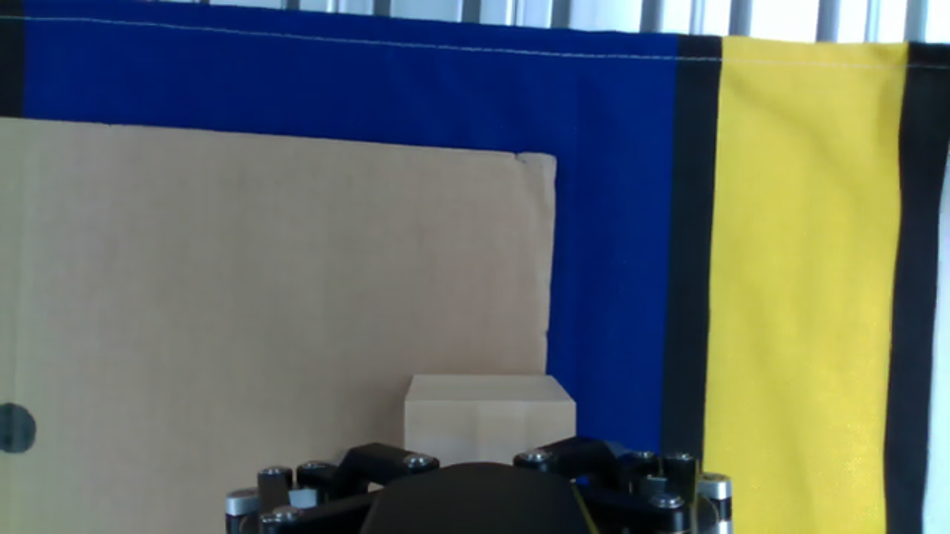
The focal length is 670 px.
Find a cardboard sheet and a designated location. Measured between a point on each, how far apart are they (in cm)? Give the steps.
Cardboard sheet: pixel (267, 297), depth ≈ 29.2 cm
Designated location: pixel (12, 427), depth ≈ 29.0 cm
Gap in the image plane ≈ 12.4 cm
Depth gap = 29.2 − 29.0 = 0.2 cm
Distance = √(gap in the image plane² + depth gap²) = √(12.4² + 0.2²) = 12.4 cm
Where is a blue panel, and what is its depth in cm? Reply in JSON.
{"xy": [616, 254], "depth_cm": 29.7}
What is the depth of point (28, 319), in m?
0.290
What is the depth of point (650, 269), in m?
0.298
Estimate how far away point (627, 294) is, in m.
0.298
